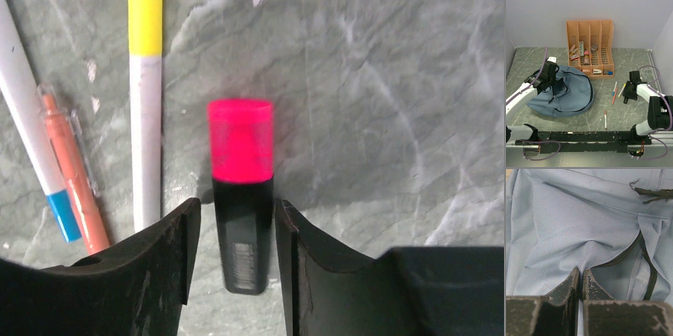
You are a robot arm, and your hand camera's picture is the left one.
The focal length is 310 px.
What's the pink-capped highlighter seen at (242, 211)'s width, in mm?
27 mm
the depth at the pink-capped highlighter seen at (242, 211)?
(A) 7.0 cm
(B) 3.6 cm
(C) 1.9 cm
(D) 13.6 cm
(D) 13.6 cm
